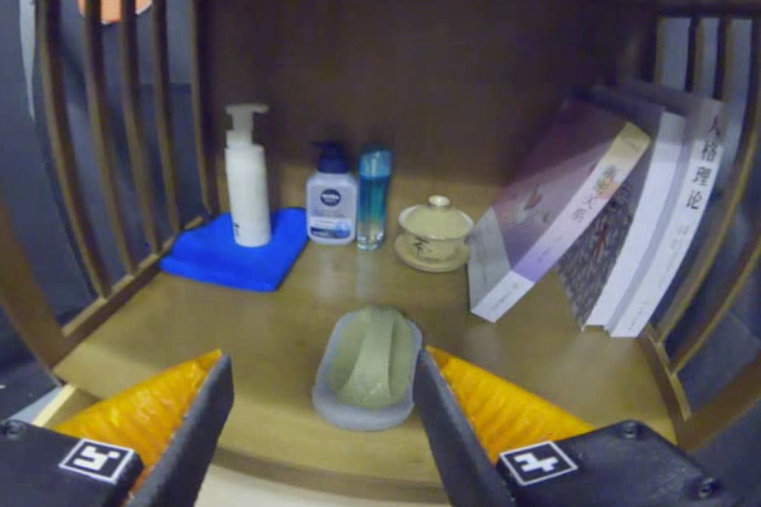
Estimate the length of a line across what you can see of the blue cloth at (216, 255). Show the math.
Actual size ≈ 16.3 cm
Edges: (162, 261), (303, 247)
Size in pixels = √((303 - 162)² + (261 - 247)²) = 142 px
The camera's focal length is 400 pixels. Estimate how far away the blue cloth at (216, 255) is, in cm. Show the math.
Depth = focal length · actual size / size in pixels = 400 · 16.3 / 142 = 45.9 cm
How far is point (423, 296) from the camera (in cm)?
39.2
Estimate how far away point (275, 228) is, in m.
0.494
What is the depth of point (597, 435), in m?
0.061
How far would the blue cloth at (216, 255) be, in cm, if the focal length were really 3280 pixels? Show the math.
Depth = focal length · actual size / size in pixels = 3280 · 16.3 / 142 = 376.5 cm
